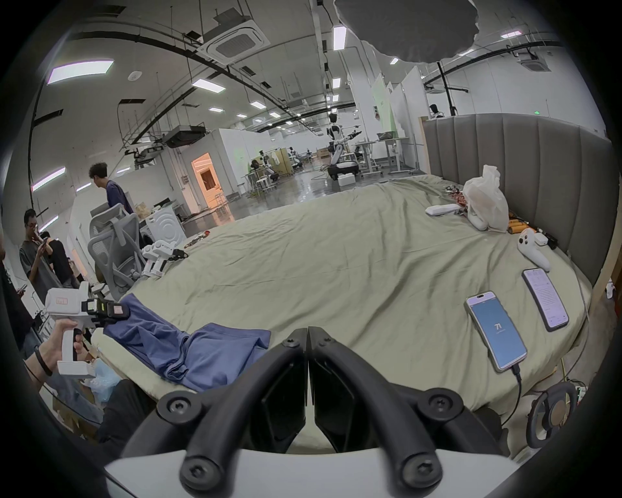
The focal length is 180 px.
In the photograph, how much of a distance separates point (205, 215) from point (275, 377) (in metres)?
6.992

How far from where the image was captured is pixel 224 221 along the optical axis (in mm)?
4059

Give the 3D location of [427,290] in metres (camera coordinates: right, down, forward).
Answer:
(0.227, 0.080, 0.308)

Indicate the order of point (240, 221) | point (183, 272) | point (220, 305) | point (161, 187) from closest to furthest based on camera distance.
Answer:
point (220, 305), point (183, 272), point (240, 221), point (161, 187)

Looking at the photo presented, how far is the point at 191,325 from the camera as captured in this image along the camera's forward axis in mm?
398

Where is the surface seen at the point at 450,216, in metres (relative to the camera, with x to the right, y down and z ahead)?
(0.466, -0.111, 0.499)

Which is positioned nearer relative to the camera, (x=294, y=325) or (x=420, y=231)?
(x=294, y=325)

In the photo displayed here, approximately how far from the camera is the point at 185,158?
6006mm

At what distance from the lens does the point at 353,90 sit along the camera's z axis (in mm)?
4182

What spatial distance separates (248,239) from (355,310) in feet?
2.070

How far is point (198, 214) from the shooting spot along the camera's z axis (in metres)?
6.403

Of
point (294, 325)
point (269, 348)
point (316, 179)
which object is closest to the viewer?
point (269, 348)

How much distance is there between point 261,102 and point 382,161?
5.302m

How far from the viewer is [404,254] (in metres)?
0.421

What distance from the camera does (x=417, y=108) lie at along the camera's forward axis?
196.8 centimetres

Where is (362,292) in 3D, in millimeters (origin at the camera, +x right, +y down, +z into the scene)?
(105, 89, 360)

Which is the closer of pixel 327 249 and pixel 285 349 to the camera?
pixel 285 349

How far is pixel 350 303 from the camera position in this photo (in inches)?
13.59

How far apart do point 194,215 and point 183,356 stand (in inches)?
302.73

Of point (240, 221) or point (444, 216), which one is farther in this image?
point (240, 221)

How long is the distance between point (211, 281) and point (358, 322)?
500 mm

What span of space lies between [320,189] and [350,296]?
3.656 m

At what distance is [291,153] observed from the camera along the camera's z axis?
6.601 metres
